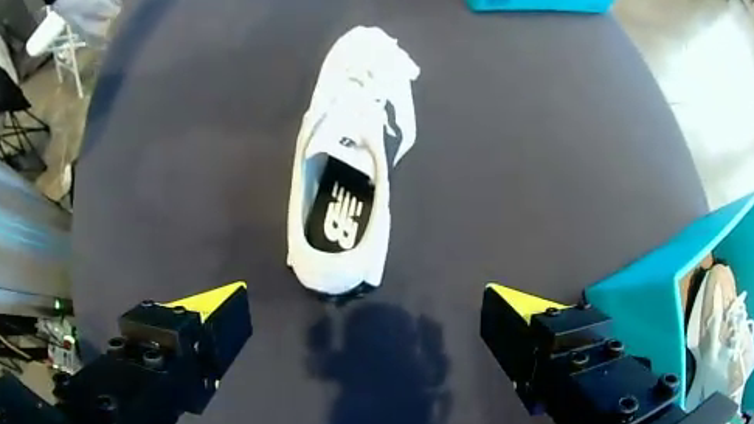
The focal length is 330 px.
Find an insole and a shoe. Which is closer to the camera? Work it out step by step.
Insole: at (343, 201), depth ≈ 29.7 cm
Shoe: at (357, 126), depth ≈ 24.3 cm
Comparison: 24.3 < 29.7
Closer: shoe
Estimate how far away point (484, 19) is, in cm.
42.7
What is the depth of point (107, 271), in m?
0.305
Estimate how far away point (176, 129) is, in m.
0.372
